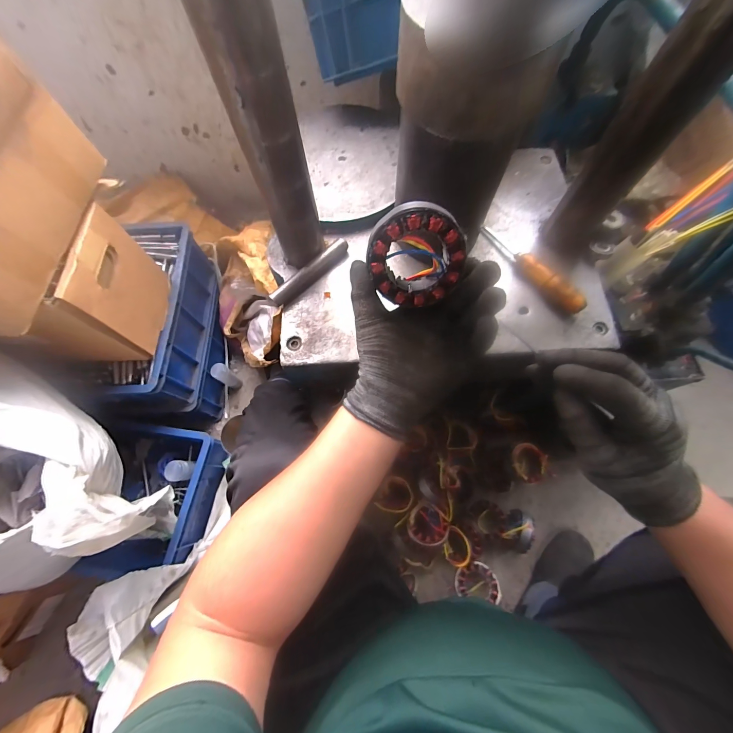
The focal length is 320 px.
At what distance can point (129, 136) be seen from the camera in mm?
825

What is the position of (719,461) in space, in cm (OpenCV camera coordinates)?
(95.9, 25.7, 85.9)

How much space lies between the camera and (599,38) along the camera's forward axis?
0.68m

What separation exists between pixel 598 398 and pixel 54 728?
1.00m

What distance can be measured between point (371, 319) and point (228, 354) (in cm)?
69.3

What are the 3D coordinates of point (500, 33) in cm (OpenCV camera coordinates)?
(10.0, -24.8, 23.6)

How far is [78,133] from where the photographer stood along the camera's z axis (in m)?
0.44

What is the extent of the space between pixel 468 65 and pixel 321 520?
1.279ft

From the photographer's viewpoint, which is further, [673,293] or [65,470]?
[673,293]

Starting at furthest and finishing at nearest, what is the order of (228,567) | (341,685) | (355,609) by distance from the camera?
(355,609) > (341,685) > (228,567)

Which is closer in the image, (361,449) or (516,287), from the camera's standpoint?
(361,449)

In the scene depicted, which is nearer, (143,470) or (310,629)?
(310,629)

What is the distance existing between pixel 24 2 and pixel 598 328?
44.99 inches

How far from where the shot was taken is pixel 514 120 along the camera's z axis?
0.30 metres

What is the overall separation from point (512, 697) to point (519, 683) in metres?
0.02

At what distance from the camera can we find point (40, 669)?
2.298 feet

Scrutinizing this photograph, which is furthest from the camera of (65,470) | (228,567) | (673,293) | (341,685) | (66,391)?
(66,391)

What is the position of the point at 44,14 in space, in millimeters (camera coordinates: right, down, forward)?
(-611, -668, 601)

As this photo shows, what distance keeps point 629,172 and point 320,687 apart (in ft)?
2.09

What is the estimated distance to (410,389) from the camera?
28.5 centimetres

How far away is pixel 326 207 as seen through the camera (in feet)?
1.59

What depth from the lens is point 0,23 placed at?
610 mm

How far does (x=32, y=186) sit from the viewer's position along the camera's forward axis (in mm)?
386
